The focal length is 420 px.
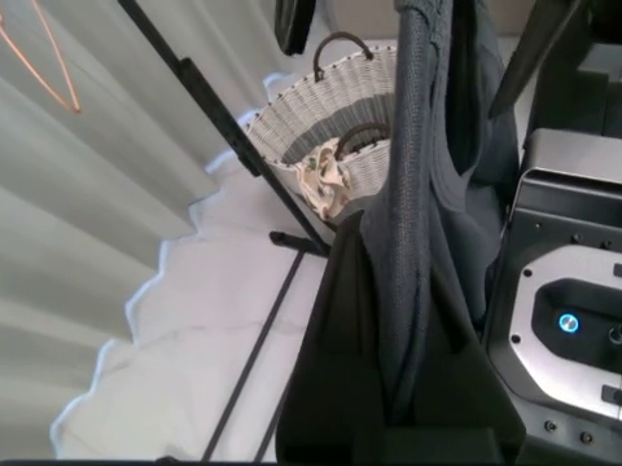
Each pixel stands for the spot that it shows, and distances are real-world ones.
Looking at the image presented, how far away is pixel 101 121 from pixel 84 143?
0.269 ft

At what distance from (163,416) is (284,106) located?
922 millimetres

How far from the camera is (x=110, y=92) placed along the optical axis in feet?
3.829

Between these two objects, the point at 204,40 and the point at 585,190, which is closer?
the point at 585,190

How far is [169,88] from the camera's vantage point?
4.411 ft

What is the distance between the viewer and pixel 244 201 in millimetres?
1497

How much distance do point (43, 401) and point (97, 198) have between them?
60.9 cm

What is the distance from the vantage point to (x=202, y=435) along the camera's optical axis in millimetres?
1152

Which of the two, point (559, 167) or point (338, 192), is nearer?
point (559, 167)

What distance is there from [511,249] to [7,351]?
1.257 metres

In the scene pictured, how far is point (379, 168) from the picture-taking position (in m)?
0.880

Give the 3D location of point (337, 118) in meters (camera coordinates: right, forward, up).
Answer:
(0.074, 1.138, 0.309)

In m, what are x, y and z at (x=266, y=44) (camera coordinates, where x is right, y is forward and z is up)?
(-0.169, 1.636, 0.726)

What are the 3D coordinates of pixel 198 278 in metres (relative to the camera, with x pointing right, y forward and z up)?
(-0.364, 1.409, -0.152)

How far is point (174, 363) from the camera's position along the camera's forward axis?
1.288 meters

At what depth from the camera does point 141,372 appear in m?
1.312

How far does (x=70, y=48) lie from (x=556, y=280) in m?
1.174

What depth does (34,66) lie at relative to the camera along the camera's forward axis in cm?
101.2

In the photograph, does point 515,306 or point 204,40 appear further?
point 204,40

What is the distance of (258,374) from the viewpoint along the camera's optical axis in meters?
1.180

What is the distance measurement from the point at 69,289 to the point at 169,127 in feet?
1.842

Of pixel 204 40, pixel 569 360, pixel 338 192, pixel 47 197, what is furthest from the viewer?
pixel 204 40

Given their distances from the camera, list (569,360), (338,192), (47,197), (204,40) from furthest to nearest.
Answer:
(204,40), (47,197), (338,192), (569,360)
